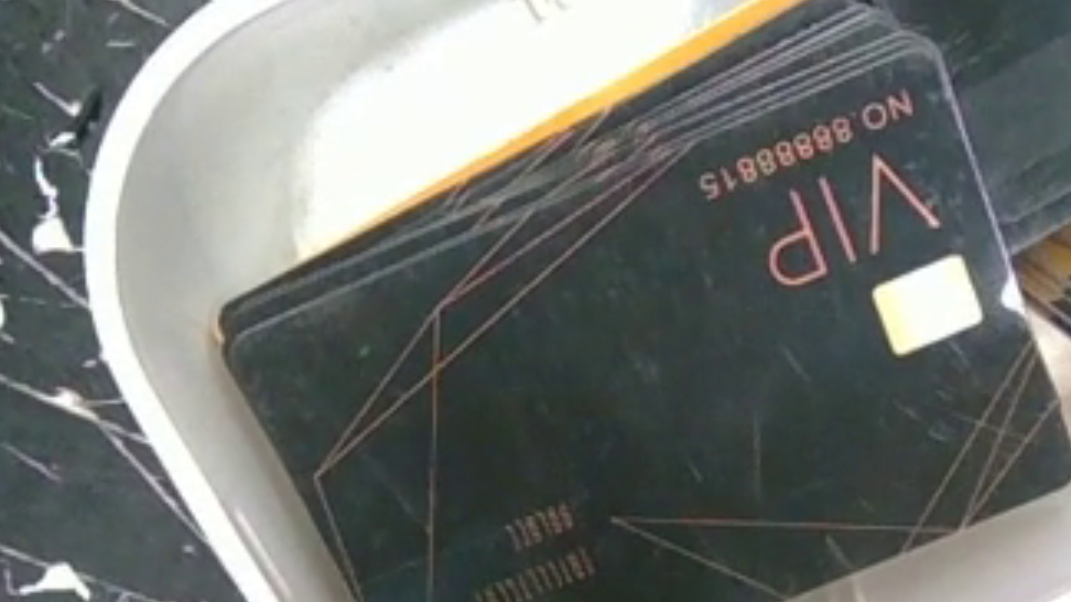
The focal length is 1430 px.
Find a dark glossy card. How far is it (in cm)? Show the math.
Pixel: (682, 388)
Edge pixels: (310, 510), (990, 225)
Size in the image = sqrt((990 - 310)^2 + (510 - 225)^2) = 737 px
Real size: about 8.4 cm
Distance = focal length * real size / size in the image = 1430 * 8.4 / 737 = 16.3 cm
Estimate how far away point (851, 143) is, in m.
0.16
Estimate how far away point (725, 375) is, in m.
0.16
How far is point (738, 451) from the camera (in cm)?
16.6
